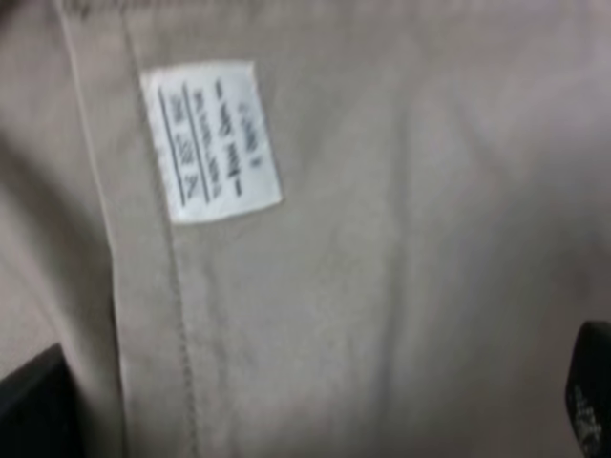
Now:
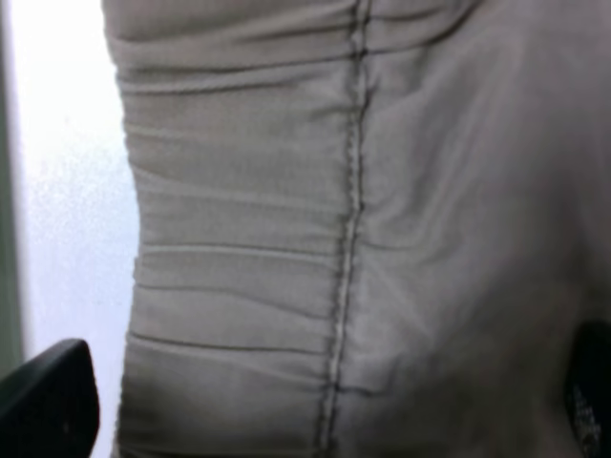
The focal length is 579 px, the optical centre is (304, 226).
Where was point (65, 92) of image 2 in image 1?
out of view
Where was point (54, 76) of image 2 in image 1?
out of view
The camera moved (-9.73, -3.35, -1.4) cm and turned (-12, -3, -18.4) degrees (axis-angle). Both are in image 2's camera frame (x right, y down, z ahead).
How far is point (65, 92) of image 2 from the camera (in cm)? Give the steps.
In image 1: out of view, so can't triangulate
Depth ≈ 13.4 cm
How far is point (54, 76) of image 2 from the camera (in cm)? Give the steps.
In image 1: out of view, so can't triangulate
Depth ≈ 13.3 cm
